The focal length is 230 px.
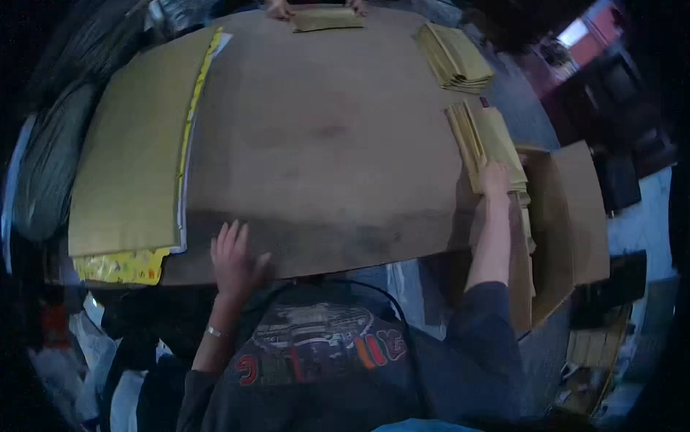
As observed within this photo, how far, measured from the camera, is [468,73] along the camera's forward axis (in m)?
0.524

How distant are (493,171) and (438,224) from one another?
0.180 meters

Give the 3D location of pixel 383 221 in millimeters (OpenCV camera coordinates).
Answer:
(80, 12, 471)

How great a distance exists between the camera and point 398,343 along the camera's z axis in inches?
8.36

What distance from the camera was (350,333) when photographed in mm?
230

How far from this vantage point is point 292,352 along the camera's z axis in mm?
207

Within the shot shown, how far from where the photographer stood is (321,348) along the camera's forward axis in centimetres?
21.2

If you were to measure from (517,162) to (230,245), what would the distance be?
2.379 feet

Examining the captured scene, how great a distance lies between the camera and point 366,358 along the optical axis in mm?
198

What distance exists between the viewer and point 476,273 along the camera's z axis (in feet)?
1.145

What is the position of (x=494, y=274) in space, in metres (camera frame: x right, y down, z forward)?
(0.267, 0.104, 0.325)

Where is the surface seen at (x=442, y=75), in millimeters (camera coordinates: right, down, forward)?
(304, -437, 550)

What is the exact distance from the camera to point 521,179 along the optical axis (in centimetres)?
45.2

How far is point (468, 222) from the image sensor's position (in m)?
0.490
